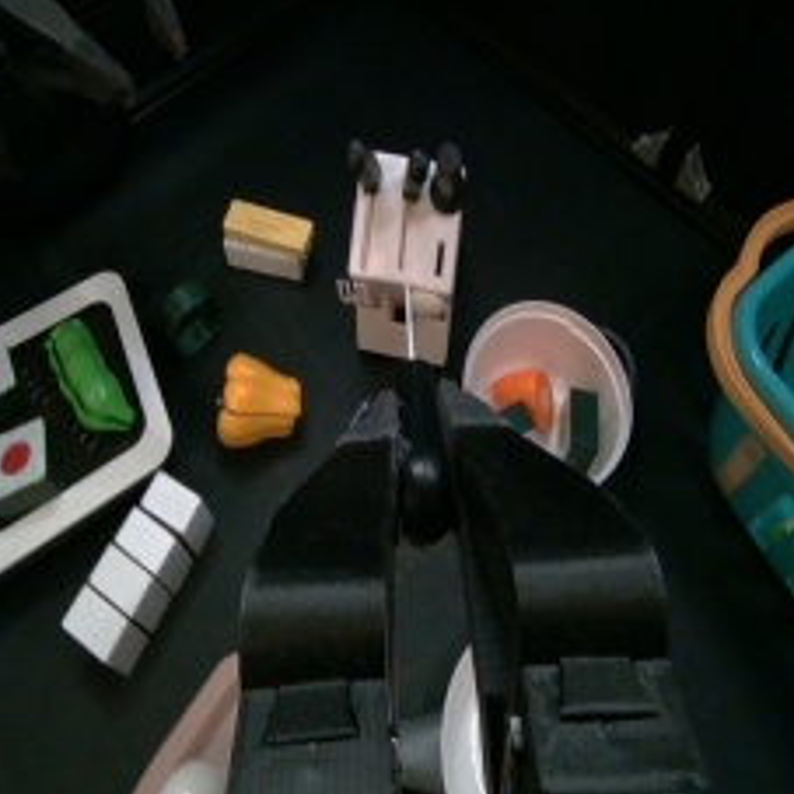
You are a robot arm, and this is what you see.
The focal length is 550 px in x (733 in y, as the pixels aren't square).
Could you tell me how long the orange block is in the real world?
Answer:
78mm
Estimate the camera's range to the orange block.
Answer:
456mm
